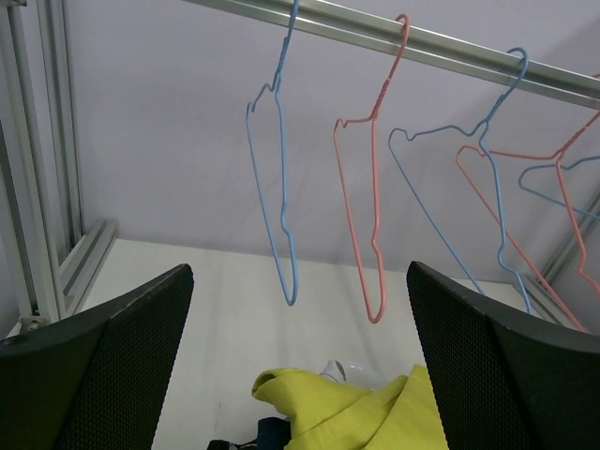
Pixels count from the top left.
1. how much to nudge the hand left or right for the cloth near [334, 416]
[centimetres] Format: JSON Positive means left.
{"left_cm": -2.6}
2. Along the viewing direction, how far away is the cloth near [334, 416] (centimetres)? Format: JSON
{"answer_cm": 28.0}
